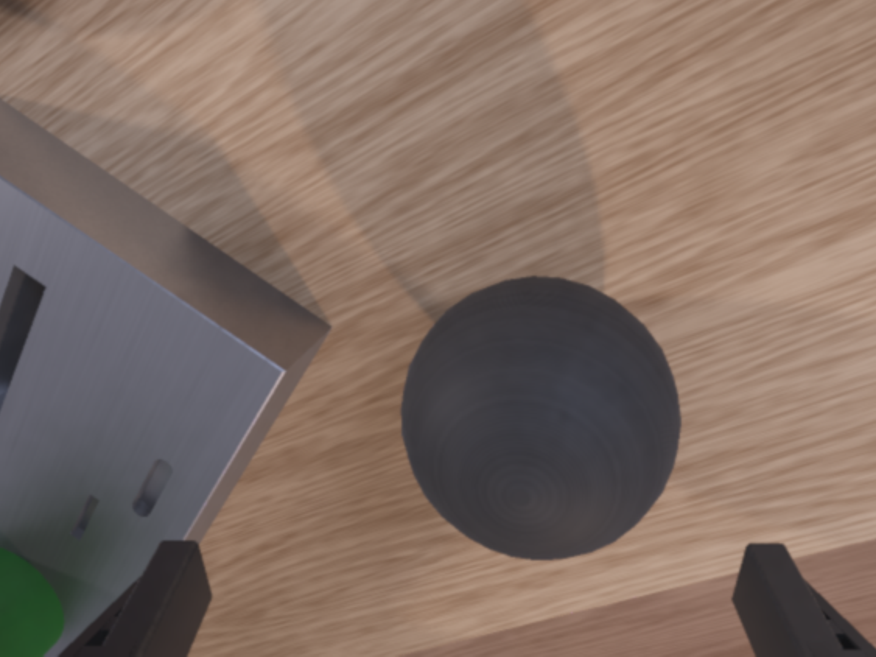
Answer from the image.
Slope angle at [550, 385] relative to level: 37 deg
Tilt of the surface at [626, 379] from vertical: 34 deg
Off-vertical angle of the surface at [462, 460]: 67 deg
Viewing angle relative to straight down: 27 deg
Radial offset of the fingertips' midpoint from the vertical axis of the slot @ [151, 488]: 0.13 m
